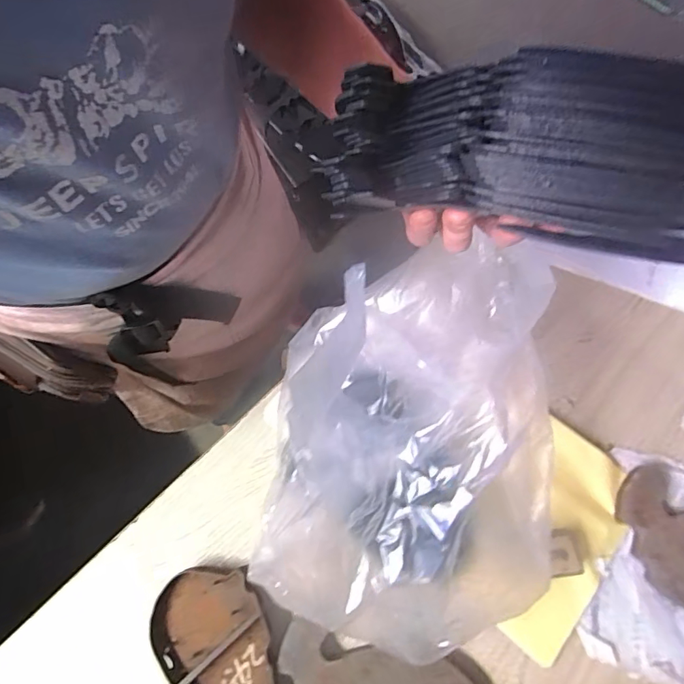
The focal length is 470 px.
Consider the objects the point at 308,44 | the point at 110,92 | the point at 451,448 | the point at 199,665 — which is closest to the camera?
the point at 110,92

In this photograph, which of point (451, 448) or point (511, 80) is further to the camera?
point (451, 448)

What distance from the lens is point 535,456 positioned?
0.36 meters

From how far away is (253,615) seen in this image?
451 mm

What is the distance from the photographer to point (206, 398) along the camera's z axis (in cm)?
63.4

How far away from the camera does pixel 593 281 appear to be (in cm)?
60.7

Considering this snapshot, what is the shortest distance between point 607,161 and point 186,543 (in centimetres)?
48.7

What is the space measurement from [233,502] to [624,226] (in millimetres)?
439

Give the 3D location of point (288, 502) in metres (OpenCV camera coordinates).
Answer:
(-0.039, 0.111, 0.339)

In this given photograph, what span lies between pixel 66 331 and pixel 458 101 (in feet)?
1.13

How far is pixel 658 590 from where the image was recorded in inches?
19.59

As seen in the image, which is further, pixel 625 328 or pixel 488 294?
pixel 625 328

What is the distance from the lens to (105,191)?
0.25 meters

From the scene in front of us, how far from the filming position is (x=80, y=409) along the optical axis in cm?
105.6

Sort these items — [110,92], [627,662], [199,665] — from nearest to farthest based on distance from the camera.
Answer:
[110,92] < [199,665] < [627,662]

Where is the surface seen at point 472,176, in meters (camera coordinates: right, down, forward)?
(0.064, -0.084, 0.234)

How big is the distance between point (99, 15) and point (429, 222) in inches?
7.87

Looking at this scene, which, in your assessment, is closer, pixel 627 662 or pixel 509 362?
pixel 509 362

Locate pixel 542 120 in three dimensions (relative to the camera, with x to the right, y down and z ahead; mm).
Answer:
(91, -102, 215)

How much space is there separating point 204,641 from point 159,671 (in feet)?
0.23

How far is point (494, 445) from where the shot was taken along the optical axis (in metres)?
0.29

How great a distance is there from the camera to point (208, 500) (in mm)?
504

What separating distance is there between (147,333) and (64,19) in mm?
274
